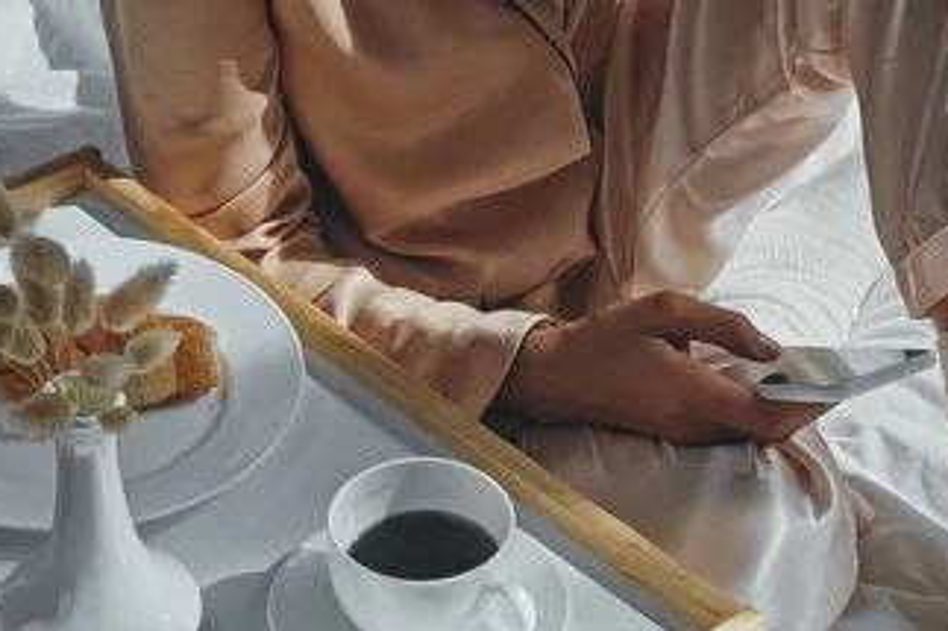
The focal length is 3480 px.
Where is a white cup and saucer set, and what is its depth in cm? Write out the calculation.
Position in the image: (418, 594)
Opposite edges: (268, 608), (562, 582)
Apparent size = sqrt((562 - 268)^2 + (608 - 582)^2) = 295 px
Real size: about 14.4 cm
Distance = focal length * real size / apparent size = 3480 * 14.4 / 295 = 169.9 cm
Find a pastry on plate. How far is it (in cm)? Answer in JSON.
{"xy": [145, 388], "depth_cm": 179.2}
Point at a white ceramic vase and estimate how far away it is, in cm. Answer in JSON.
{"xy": [95, 582], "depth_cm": 166.5}
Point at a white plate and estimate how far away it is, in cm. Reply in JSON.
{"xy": [22, 473], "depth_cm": 178.4}
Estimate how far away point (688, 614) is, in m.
1.733
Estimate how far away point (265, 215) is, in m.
2.018
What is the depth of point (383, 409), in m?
1.843
